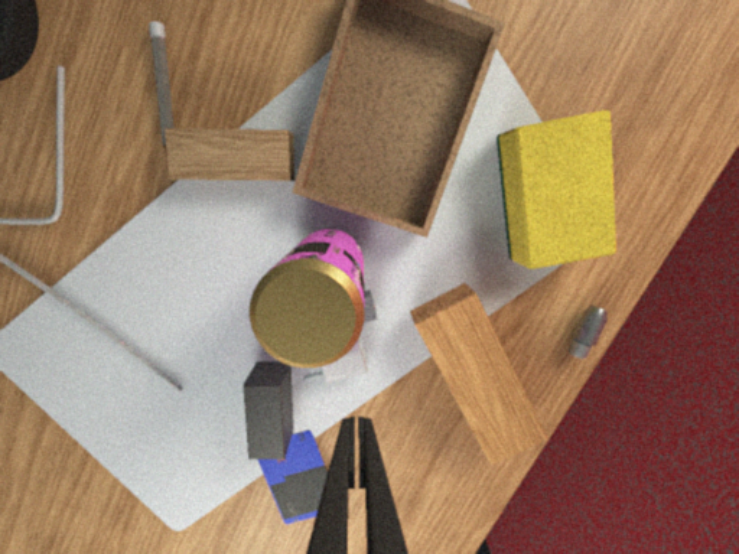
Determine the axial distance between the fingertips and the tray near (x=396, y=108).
About 20 cm.

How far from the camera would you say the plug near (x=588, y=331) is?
About 31 cm.

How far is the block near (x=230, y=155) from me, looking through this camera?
About 27 cm.

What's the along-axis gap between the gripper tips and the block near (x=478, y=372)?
About 16 cm.

